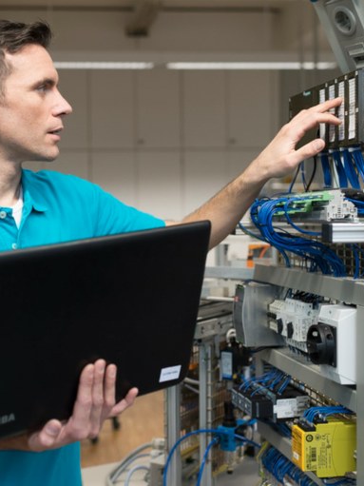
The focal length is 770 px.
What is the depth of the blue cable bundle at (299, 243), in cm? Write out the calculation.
Opposite edges: (282, 196), (337, 276)
Physical span: about 19.2 cm
Span in the image = sqrt((337 - 282)^2 + (276 - 196)^2) = 97 px
Distance = focal length * physical span / span in the image = 770 * 19.2 / 97 = 152.4 cm
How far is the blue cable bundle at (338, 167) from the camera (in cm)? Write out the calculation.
Opposite edges: (334, 151), (344, 188)
Physical span: about 7.7 cm
Span in the image = sqrt((344 - 334)^2 + (188 - 151)^2) = 38 px
Distance = focal length * physical span / span in the image = 770 * 7.7 / 38 = 156.0 cm
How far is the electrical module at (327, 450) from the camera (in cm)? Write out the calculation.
Opposite edges: (290, 447), (356, 447)
Physical span: about 11.6 cm
Span in the image = 356 - 290 = 66 px
Distance = focal length * physical span / span in the image = 770 * 11.6 / 66 = 135.3 cm
